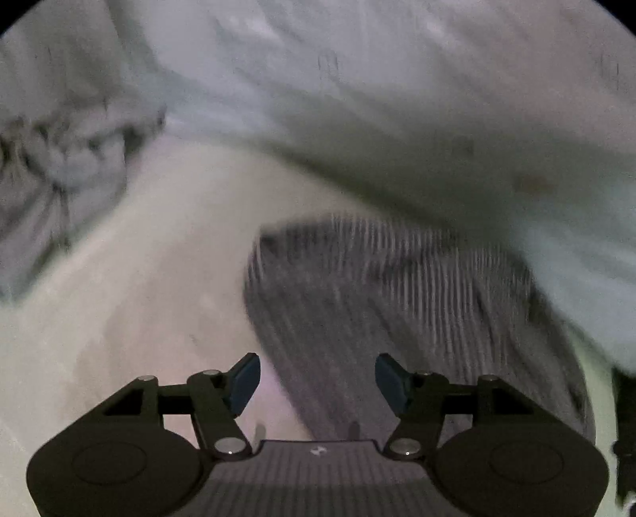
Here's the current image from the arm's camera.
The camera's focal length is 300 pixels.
point (552, 392) observed depth: 13.2 inches
point (546, 199)–point (552, 392) distance: 11.4 inches
point (369, 307) z distance from camera: 12.6 inches
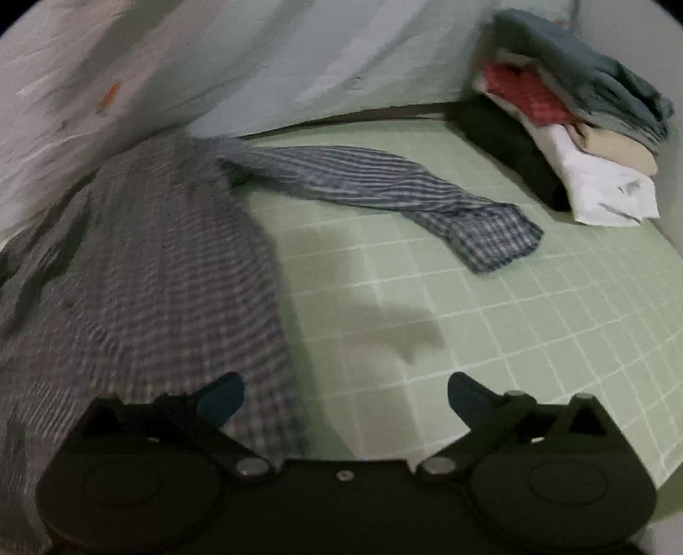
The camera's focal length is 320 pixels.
point (490, 43) observed depth: 15.6 inches
point (525, 261)–point (96, 309) distance: 16.5 inches
point (367, 389) z distance from camera: 7.9 inches
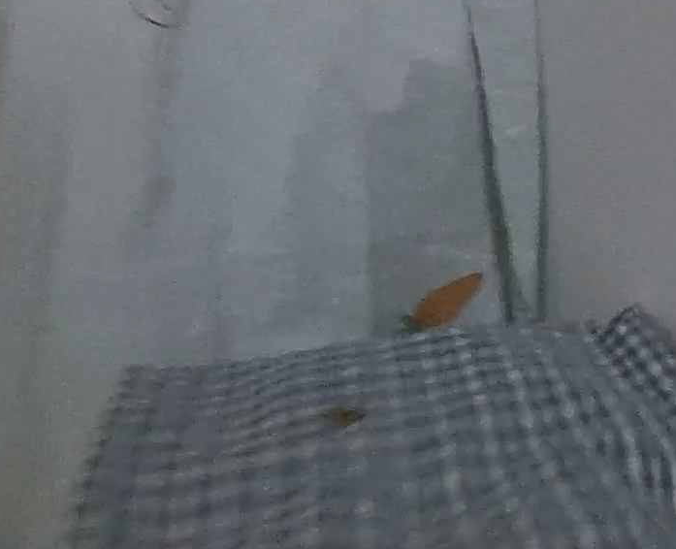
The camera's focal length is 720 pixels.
point (158, 47) observed depth: 12.5 inches
point (473, 188)–point (102, 400) distance: 8.1 inches
point (102, 400) z distance from camera: 13.2 inches
